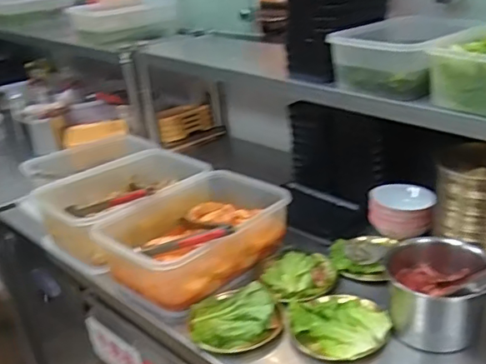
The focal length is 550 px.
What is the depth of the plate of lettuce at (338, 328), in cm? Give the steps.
Opposite edges: (286, 324), (392, 324)
Actual size ≈ 18.0 cm
Apparent size = 392 - 286 = 106 px
Depth = focal length · actual size / apparent size = 550 · 18.0 / 106 = 93.4 cm
